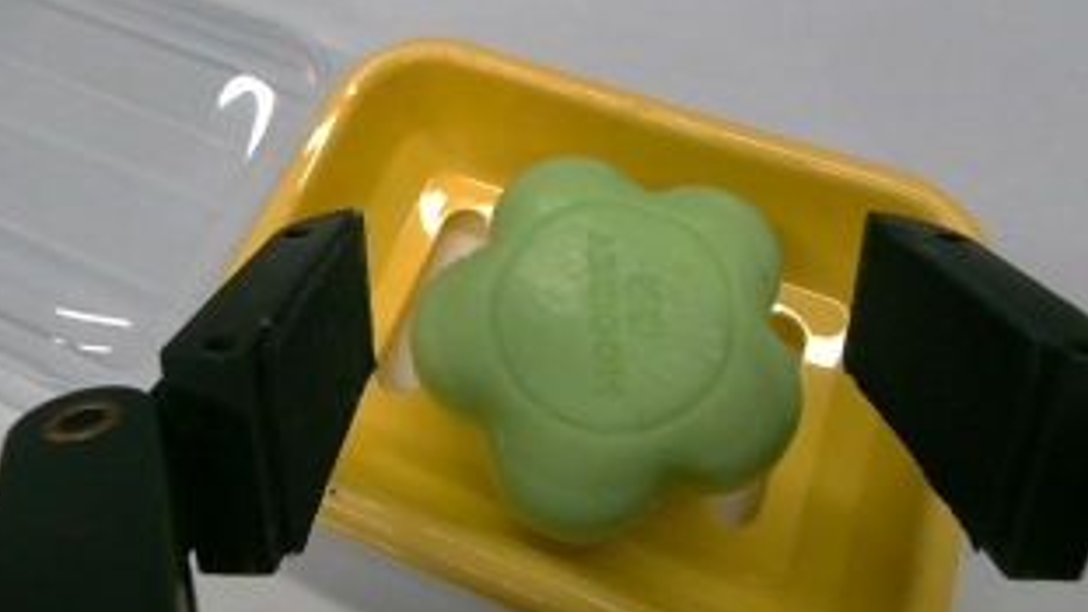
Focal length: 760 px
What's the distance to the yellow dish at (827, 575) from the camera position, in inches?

The camera is 5.2 inches from the yellow dish at (827, 575).

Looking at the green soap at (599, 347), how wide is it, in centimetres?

Best guess: 6.0 centimetres.

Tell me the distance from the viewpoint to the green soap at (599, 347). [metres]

Roughly 0.118 metres from the viewpoint.

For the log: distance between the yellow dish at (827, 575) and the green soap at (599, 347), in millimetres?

About 60 millimetres.

